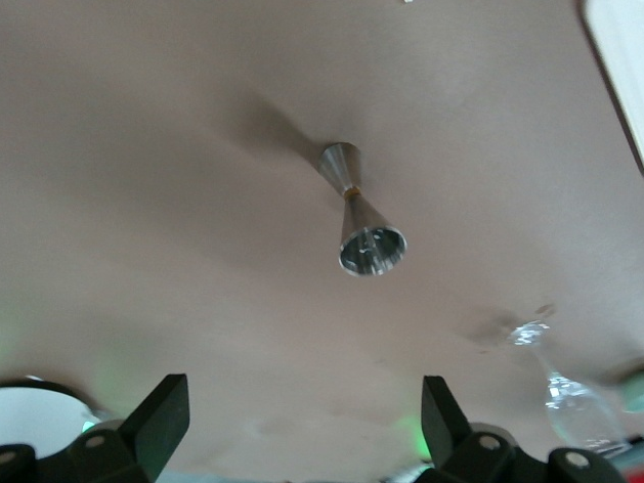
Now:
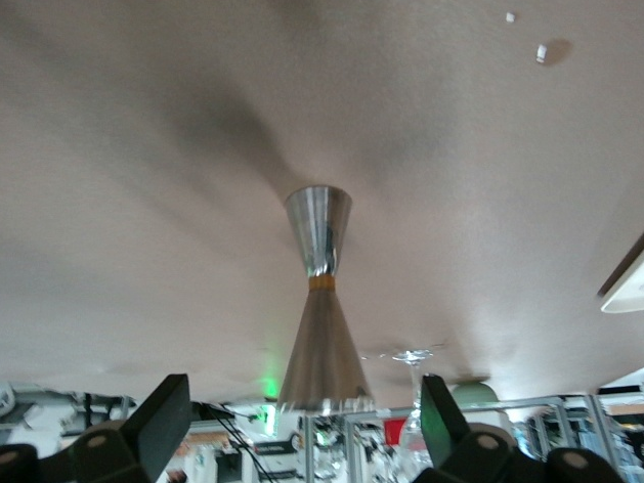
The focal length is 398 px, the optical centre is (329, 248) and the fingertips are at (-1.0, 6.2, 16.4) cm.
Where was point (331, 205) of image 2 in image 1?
[344, 154]
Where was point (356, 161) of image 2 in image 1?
[344, 115]
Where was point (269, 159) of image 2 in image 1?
[294, 136]
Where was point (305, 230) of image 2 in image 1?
[331, 173]
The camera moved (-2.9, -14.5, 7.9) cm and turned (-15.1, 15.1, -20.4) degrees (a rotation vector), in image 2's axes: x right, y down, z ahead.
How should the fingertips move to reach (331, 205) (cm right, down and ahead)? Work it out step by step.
Same point in image 1: (344, 154)
Lens distortion: small
Corrected for the turn = (344, 154) rotated by (15.1, -15.1, 20.4) degrees = (292, 26)
Disparity in y = 26 - 205 = -179 px
Pixels from centre = 26 - 248 = -222 px
Depth = (focal length * move down - pixels from centre * move ahead) / disparity = (398 * (-14.5) - (-222) * 7.9) / (-179) = (-5771 - (-1753.8)) / (-179) = -4017.2 / (-179) = 22.4 cm
Right of the camera = (x - centre x) * depth / focal length = (331 - 329) * 22.4 / 398 = 0.1 cm
Down from the camera = (y - centre y) * depth / focal length = (205 - 248) * 22.4 / 398 = -2.4 cm
Offset = (right, down, depth) - fingertips = (0.1, -2.4, 22.4) - (-1.0, 6.2, 16.4) = (1.1, -8.6, 6.0) cm
Between the fingers? no
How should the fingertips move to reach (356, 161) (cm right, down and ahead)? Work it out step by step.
Same point in image 1: (344, 115)
Lens distortion: small
Corrected for the turn = (344, 115) rotated by (15.1, -15.1, 20.4) degrees = (308, -20)
Disparity in y = -20 - 161 = -181 px
Pixels from centre = -20 - 248 = -268 px
Depth = (focal length * move down - pixels from centre * move ahead) / disparity = (398 * (-14.5) - (-268) * 7.9) / (-181) = (-5771 - (-2117.2)) / (-181) = -3653.8 / (-181) = 20.2 cm
Right of the camera = (x - centre x) * depth / focal length = (356 - 329) * 20.2 / 398 = 1.4 cm
Down from the camera = (y - centre y) * depth / focal length = (161 - 248) * 20.2 / 398 = -4.4 cm
Offset = (right, down, depth) - fingertips = (1.4, -4.4, 20.2) - (-1.0, 6.2, 16.4) = (2.4, -10.6, 3.8) cm
Between the fingers? no
